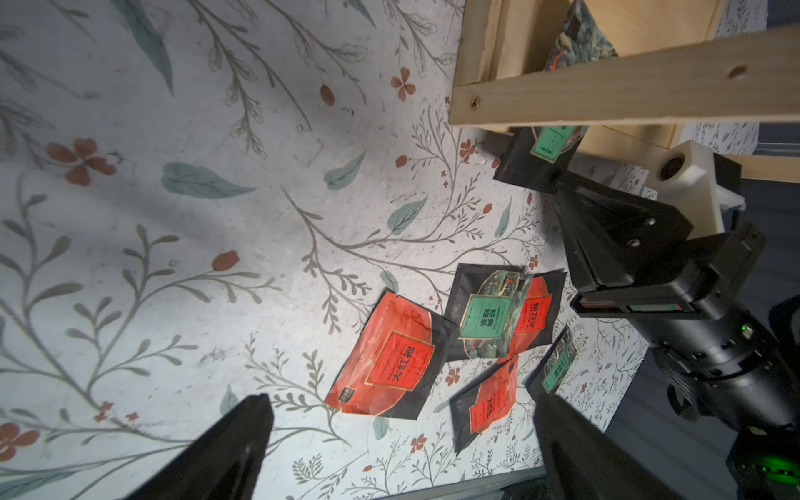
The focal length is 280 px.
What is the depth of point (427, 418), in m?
0.244
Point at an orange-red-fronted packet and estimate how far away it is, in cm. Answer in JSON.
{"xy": [396, 361], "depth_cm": 19.8}
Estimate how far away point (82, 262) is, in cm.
10.2
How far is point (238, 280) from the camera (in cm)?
13.1
